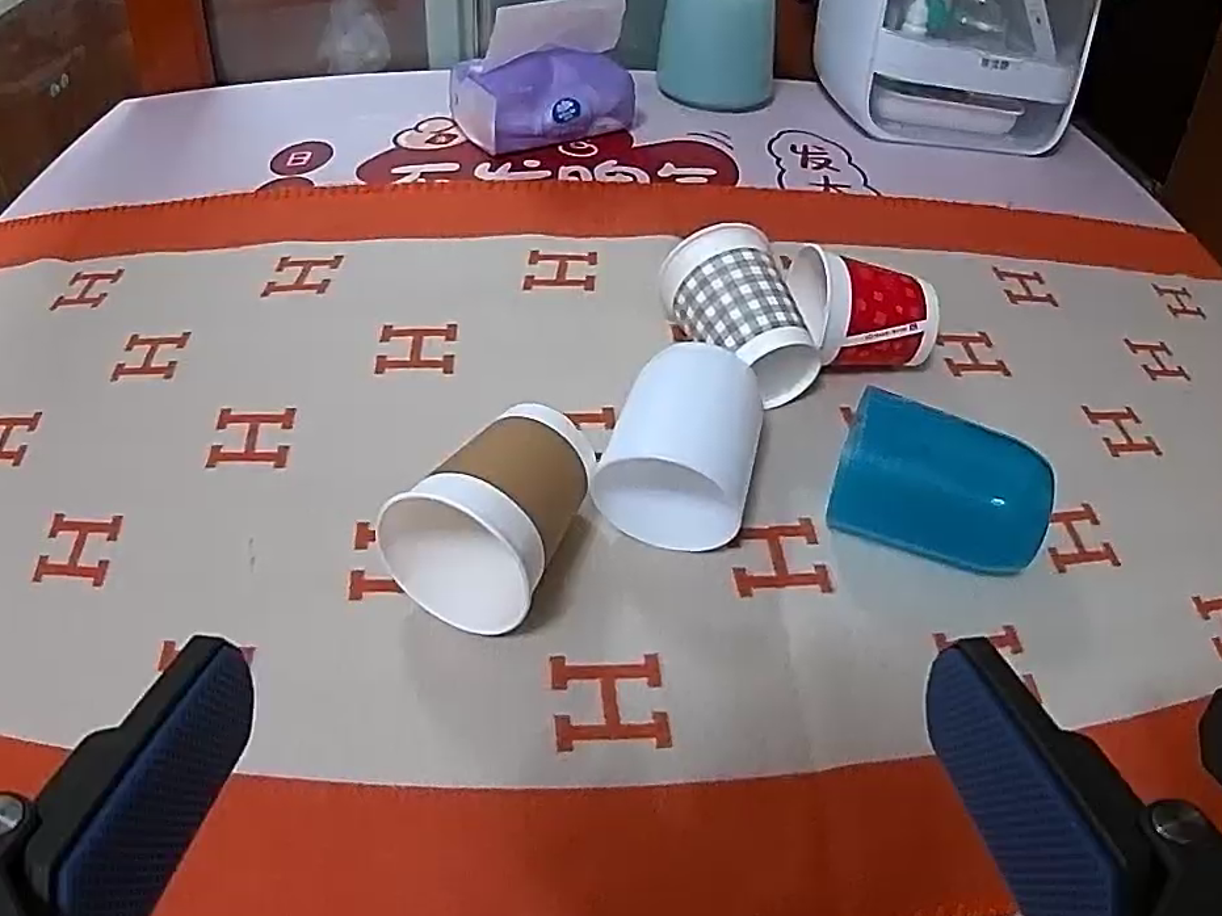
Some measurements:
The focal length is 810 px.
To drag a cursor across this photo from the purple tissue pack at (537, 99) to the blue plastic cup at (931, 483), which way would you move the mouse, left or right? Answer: right
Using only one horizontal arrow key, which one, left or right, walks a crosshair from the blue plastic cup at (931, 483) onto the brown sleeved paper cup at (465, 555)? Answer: left
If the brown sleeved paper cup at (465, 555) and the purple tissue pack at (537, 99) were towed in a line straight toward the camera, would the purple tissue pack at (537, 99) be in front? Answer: no
